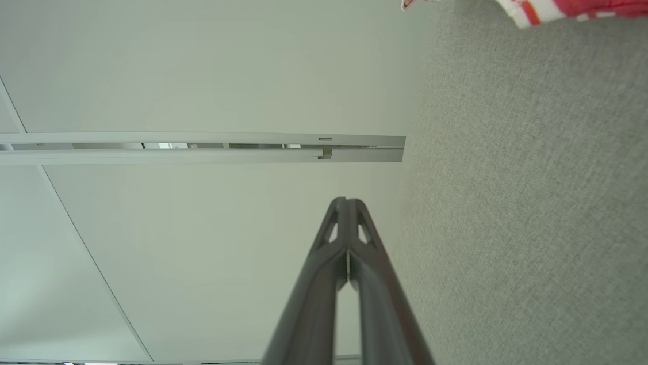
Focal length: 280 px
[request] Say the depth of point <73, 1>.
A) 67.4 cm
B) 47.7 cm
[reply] B
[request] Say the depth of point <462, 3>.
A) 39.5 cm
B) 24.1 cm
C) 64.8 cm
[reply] B
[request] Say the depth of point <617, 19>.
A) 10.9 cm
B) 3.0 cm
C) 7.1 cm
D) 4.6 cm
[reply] A
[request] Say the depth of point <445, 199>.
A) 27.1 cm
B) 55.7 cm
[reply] A
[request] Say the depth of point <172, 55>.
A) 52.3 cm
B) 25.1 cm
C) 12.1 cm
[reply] A
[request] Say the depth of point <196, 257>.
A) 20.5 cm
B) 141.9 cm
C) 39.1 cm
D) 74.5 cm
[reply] D
